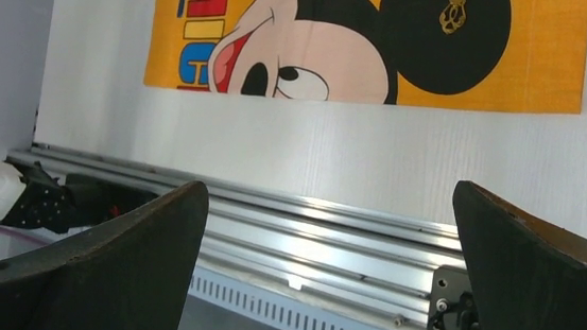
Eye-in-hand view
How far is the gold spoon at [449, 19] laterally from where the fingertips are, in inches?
Something like 4.5 in right.
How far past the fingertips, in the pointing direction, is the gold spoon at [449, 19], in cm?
Close to 27.2 cm.
